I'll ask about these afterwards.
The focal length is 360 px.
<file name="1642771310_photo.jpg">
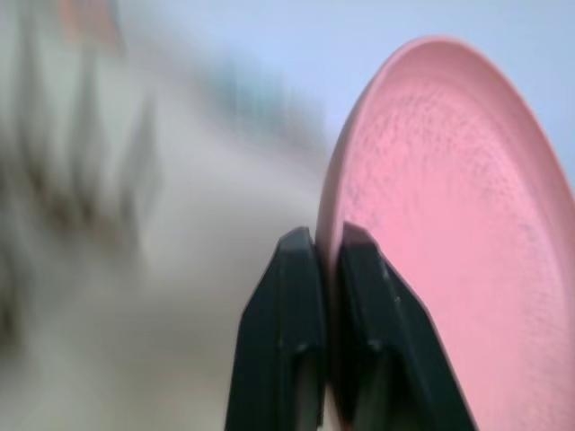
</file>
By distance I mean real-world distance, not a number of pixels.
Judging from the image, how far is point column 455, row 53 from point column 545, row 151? 9.1 centimeters.
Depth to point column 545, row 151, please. 19.7 centimeters.
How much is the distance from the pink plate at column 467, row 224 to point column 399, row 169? 5.1 centimeters.
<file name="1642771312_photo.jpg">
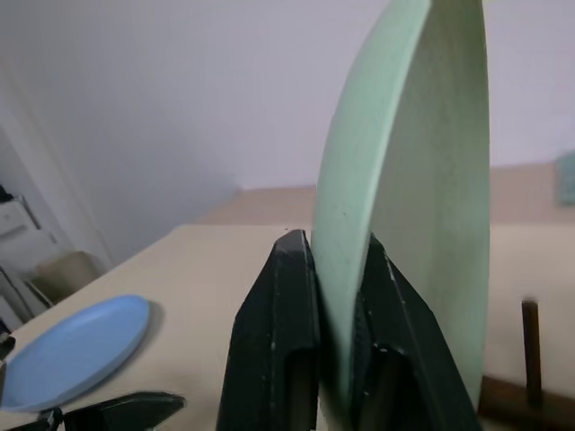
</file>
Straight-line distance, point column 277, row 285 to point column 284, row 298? 0.4 centimeters.
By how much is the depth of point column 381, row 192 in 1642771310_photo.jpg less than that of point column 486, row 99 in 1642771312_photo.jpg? 3.4 centimeters.
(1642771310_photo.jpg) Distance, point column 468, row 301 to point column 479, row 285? 1.2 centimeters.
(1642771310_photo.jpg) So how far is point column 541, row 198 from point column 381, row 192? 13.1 centimeters.
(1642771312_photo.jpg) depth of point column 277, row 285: 6.5 centimeters.
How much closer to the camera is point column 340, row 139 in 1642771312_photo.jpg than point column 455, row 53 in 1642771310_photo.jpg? 8.4 centimeters.
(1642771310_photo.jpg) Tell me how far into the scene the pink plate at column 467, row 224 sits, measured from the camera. 16.2 centimeters.
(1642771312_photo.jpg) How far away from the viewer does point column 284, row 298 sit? 6.2 centimeters.
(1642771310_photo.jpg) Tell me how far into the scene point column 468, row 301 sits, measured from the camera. 15.3 centimeters.
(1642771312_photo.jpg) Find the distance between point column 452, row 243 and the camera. 18.0 centimeters.
